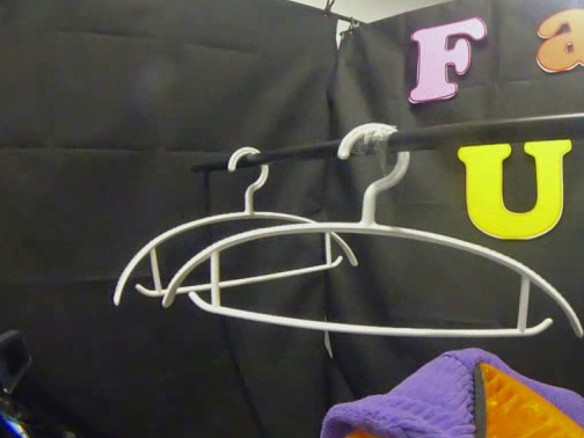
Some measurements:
- What's the depth to pixel [301, 67]?
- 132.1 centimeters
- What's the depth to pixel [366, 265]?
- 114.7 centimeters
- What's the depth to pixel [490, 73]?
- 88.1 centimeters
- What's the depth to pixel [422, 187]?
- 105.3 centimeters
- What's the depth to pixel [352, 304]?
- 118.1 centimeters
